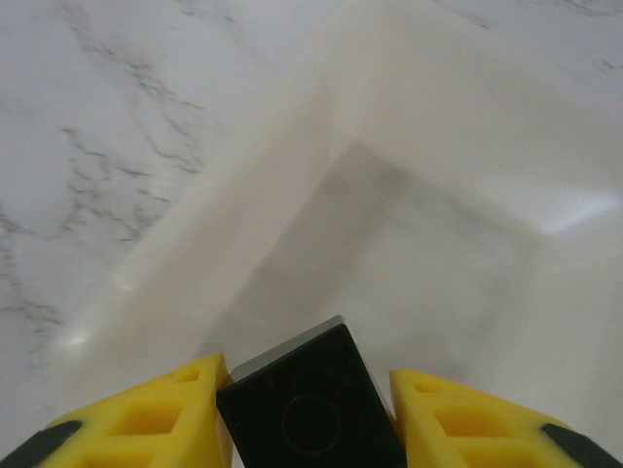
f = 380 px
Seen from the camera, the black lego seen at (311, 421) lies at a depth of 7.7 cm.
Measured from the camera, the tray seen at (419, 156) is 17.6 cm away.
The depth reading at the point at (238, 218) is 17.8 cm.
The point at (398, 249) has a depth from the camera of 17.3 cm.
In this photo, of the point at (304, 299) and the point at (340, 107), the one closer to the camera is the point at (304, 299).
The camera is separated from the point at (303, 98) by 19.8 cm.
